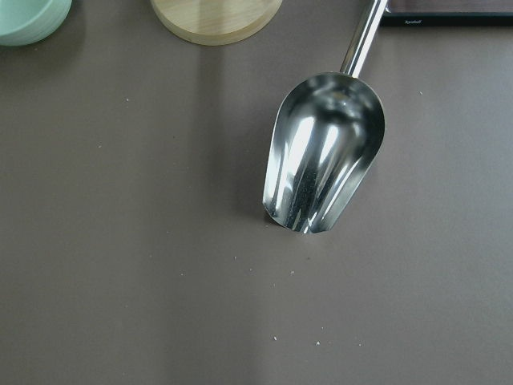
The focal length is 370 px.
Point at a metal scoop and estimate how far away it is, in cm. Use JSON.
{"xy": [329, 132], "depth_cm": 34.5}
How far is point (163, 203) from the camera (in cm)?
37.4
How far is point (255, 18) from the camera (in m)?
0.384
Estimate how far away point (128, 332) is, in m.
0.357
